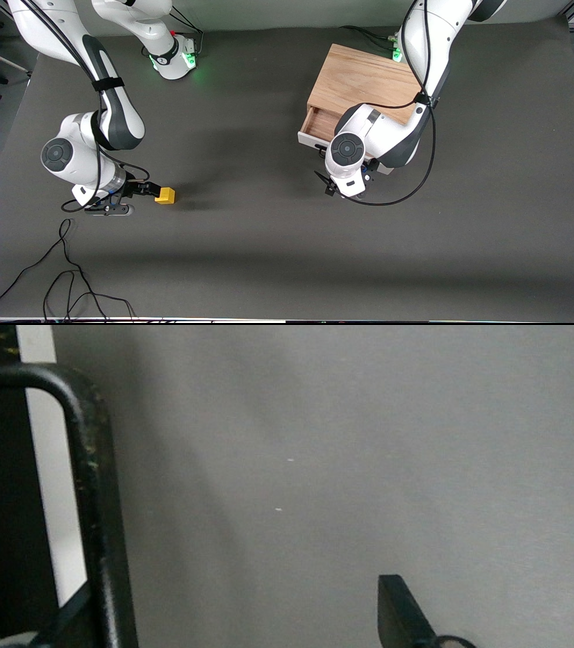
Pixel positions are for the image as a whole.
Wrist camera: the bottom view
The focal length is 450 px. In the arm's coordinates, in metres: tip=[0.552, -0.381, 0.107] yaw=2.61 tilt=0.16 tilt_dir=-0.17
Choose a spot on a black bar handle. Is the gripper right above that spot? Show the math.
Black bar handle: at (100, 535)
Going straight down, the gripper lands at: (287, 509)
Error right in the image ≈ -0.033 m
Error up in the image ≈ 0.040 m, ignoring height (the point only appears below the landing spot because of the viewpoint)
Image right, in the arm's axes = (cos(yaw), sin(yaw)) = (cos(2.61), sin(2.61)) = (-0.862, 0.507)
Image up, in the arm's axes = (-sin(yaw), cos(yaw)) = (-0.507, -0.862)
Move = error right × image right + error up × image up = -0.033 × (-0.862, 0.507) + 0.040 × (-0.507, -0.862) = (0.008, -0.051) m
Target = tip + move = (0.552, -0.381) + (0.008, -0.051) = (0.560, -0.432) m
Length of the move = √(0.008² + (-0.051)²) = 0.052 m
Lined up (within 0.02 m)? 0.052 ≥ 0.02, so no
